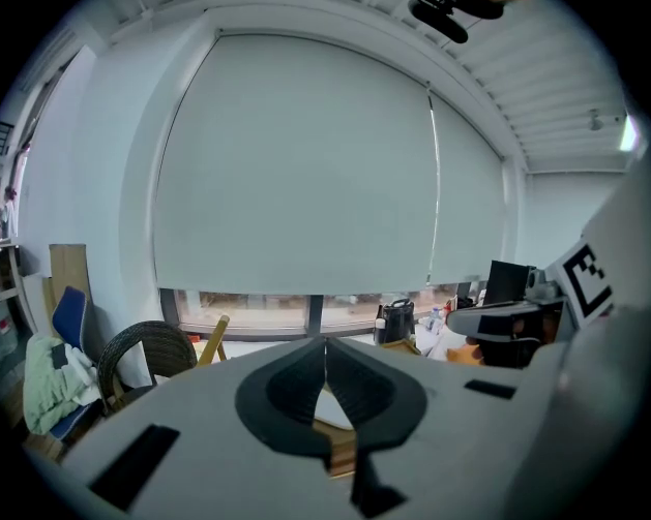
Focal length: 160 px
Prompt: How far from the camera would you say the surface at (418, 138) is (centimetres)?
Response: 85.2 cm

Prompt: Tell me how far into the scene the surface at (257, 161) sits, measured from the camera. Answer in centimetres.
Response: 63.6 cm

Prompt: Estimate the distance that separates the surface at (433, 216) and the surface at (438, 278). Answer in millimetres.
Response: 500 mm

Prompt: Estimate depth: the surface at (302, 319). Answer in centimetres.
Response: 106.8 cm

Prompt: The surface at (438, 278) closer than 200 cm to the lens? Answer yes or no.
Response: yes

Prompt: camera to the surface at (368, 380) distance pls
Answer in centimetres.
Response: 6.8 cm

